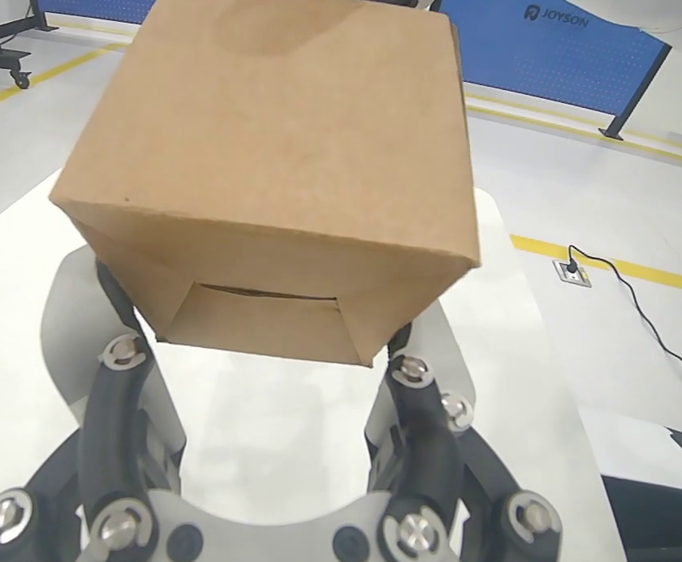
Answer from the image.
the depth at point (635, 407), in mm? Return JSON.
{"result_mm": 1248}

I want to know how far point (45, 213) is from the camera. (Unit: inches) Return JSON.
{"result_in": 14.5}

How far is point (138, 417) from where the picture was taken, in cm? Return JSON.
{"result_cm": 7.6}

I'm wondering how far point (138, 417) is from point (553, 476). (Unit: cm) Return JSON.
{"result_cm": 34.1}

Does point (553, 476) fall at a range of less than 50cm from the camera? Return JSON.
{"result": true}

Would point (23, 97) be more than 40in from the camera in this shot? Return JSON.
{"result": true}

